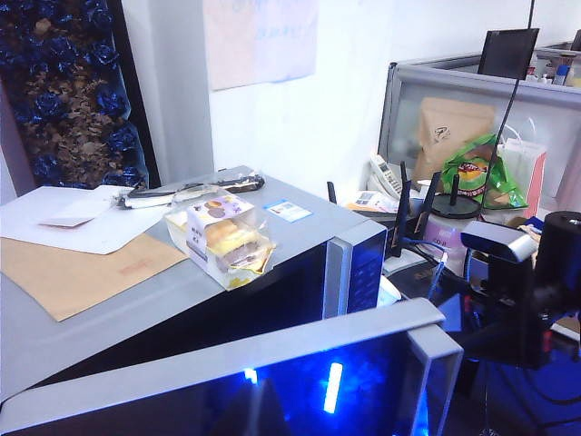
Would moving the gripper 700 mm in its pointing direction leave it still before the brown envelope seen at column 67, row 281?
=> No.
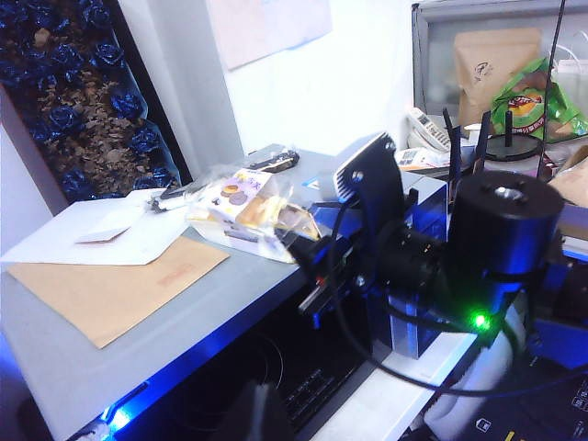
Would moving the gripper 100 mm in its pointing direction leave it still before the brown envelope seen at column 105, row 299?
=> Yes.
